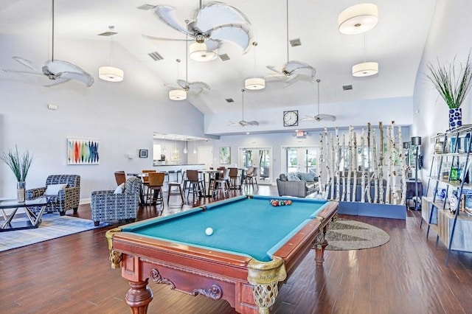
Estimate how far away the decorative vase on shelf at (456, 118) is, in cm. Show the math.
Edges: (454, 108), (454, 128)
Real size ~ 32.0 cm
Apparent size = 128 - 108 = 20 px
Focal length ~ 270 px
Distance = focal length * real size / apparent size = 270 * 32.0 / 20 = 432.0 cm
